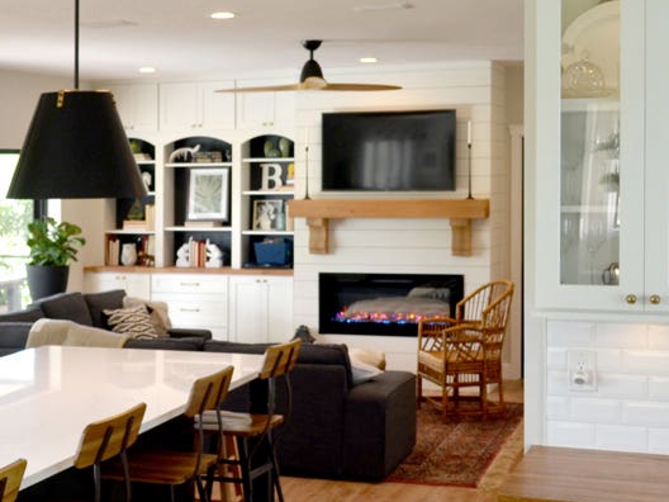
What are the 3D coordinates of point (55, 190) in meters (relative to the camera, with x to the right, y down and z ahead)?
(-1.00, -0.22, 4.15)

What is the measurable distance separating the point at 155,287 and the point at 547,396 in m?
7.47

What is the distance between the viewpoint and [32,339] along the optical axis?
700 cm

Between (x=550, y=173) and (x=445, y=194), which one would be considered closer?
(x=550, y=173)

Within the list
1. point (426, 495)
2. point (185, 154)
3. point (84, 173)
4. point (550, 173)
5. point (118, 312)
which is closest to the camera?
point (550, 173)

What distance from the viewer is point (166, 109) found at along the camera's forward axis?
10.7 m

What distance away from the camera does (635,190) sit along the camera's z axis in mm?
3312

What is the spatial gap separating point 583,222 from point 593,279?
16cm

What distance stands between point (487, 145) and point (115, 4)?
4.38 metres

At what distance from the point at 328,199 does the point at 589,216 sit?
6536 mm

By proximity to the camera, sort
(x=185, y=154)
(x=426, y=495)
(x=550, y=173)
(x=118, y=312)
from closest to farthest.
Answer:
1. (x=550, y=173)
2. (x=426, y=495)
3. (x=118, y=312)
4. (x=185, y=154)

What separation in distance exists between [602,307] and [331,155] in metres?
6.66

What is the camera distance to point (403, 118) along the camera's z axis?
31.7 feet

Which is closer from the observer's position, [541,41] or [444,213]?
[541,41]

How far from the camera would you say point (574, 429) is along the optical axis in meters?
3.59

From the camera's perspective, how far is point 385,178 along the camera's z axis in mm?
9731

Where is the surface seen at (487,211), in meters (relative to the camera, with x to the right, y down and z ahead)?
(1.19, -0.31, 9.34)

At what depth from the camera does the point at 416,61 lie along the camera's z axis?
9.30 metres

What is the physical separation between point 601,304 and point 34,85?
7.59 m

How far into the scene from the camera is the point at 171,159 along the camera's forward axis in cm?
1080

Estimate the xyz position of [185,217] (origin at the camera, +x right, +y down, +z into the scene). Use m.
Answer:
(-1.40, -0.32, 10.95)

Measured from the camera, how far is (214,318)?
34.5 ft

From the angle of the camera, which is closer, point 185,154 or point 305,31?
point 305,31
